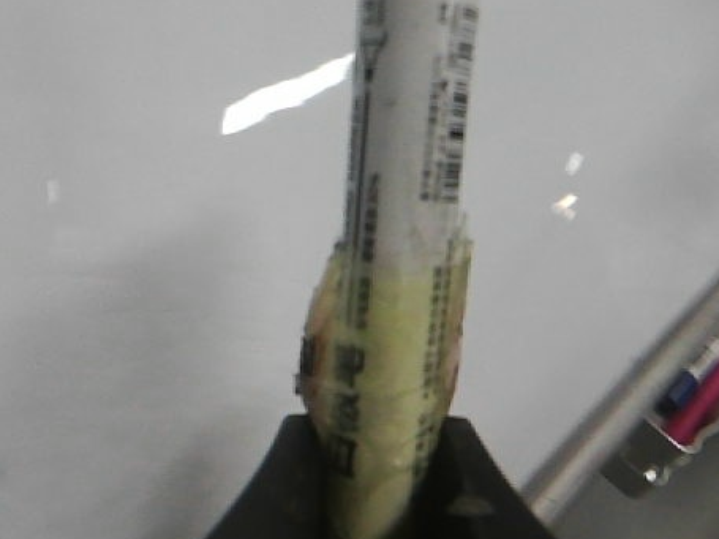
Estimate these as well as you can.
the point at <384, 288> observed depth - 9.5 cm.
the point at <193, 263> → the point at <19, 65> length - 5.5 cm.
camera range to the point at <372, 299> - 9.6 cm.
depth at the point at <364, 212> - 9.5 cm.
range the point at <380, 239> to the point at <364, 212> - 0.4 cm.
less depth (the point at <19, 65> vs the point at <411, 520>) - The point at <411, 520>.
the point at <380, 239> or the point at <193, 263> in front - The point at <380, 239>.
